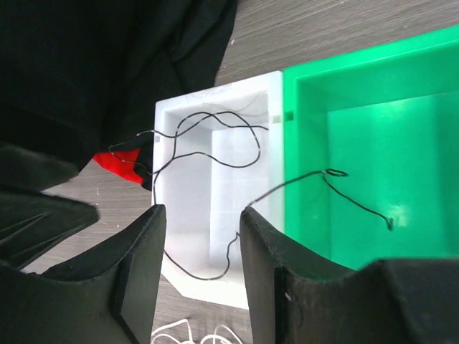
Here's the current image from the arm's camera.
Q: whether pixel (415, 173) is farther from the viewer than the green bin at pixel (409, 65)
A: yep
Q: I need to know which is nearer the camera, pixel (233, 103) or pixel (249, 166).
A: pixel (233, 103)
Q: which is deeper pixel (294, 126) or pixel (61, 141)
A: pixel (61, 141)
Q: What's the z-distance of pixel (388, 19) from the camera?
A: 263 millimeters
